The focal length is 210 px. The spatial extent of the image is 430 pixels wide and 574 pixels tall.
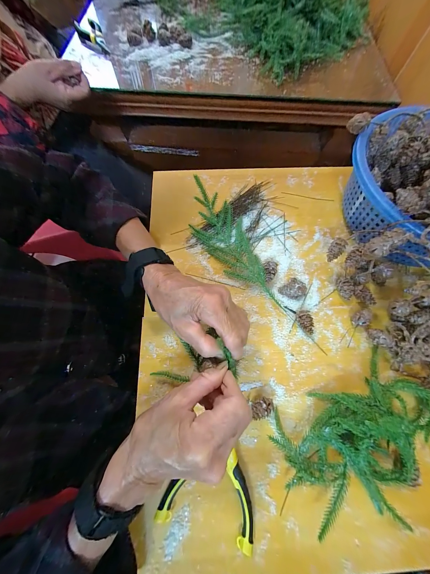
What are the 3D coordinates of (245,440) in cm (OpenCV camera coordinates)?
(3.9, 19.4, 27.1)

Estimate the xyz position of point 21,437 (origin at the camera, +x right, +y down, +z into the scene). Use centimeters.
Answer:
(-19.4, 15.1, 21.5)

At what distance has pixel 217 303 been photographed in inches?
8.04

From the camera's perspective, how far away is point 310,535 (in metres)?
0.24

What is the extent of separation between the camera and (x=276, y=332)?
12.64 inches

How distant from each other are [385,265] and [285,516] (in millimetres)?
345

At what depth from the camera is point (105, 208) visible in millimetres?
276

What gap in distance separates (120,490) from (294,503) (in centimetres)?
20.9

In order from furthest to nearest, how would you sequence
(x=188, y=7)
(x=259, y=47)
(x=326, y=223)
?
(x=188, y=7), (x=259, y=47), (x=326, y=223)

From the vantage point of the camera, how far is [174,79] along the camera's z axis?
48.7cm

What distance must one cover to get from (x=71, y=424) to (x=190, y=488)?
0.543 feet

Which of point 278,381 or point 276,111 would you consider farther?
point 276,111

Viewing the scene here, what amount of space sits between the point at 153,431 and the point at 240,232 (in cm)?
30.7

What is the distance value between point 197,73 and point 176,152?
0.601 ft

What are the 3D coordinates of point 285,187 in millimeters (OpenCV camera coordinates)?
(140, -197, 423)

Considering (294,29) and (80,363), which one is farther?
(294,29)

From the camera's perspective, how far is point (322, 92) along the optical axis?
1.621ft

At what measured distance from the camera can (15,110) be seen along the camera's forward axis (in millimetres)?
389

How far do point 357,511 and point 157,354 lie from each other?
30.4 cm

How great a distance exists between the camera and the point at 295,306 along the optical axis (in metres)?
0.33

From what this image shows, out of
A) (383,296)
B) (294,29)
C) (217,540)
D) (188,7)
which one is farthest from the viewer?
(188,7)

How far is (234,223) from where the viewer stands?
1.235ft

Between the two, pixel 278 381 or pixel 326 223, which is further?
pixel 326 223
